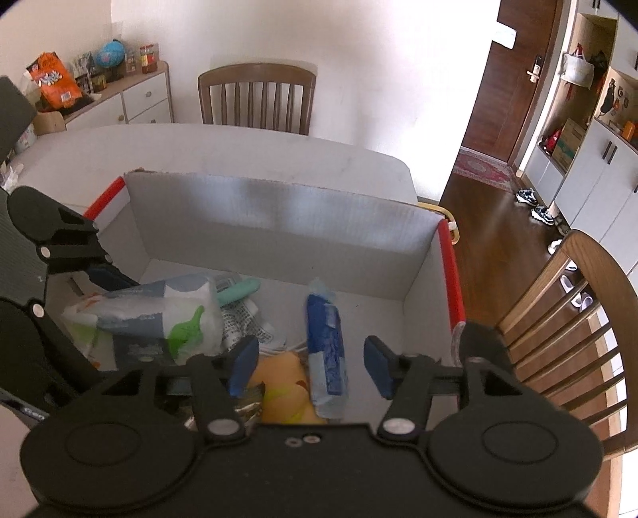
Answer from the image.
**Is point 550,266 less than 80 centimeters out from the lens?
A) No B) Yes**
B

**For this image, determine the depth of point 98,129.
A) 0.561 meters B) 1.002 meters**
A

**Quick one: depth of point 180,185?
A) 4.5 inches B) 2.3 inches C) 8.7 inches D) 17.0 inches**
C

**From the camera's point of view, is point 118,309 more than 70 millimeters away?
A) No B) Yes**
B

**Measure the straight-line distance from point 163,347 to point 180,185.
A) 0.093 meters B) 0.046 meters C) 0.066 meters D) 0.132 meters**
D

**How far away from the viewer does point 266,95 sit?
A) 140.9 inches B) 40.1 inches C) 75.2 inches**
B

